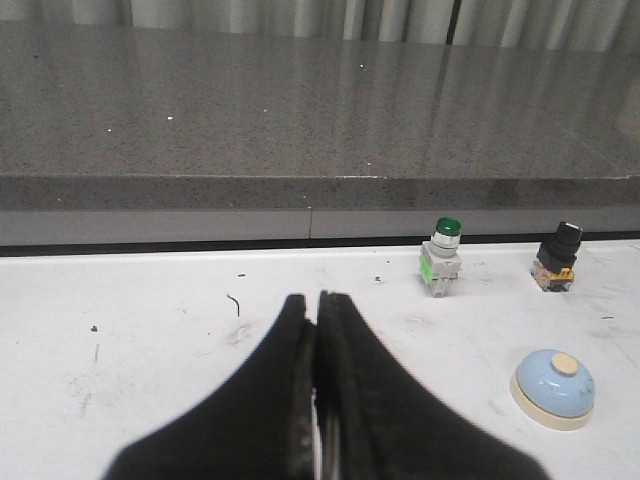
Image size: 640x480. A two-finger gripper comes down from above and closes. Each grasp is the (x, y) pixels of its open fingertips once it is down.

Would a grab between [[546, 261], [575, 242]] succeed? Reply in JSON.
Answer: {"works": true}

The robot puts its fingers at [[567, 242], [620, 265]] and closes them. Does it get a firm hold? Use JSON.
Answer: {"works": false, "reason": "slips"}

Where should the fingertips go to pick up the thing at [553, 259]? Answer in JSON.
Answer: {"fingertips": [[532, 251], [590, 250]]}

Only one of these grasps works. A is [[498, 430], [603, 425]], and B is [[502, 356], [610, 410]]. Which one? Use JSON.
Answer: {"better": "B", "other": "slips"}

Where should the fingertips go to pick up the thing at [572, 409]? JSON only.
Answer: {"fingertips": [[498, 384], [606, 398]]}

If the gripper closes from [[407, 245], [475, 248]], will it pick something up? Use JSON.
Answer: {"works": true}

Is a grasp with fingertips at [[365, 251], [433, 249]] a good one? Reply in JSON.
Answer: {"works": false, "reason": "finger_hits_object"}

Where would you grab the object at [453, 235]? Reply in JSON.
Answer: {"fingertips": [[419, 243], [467, 255]]}

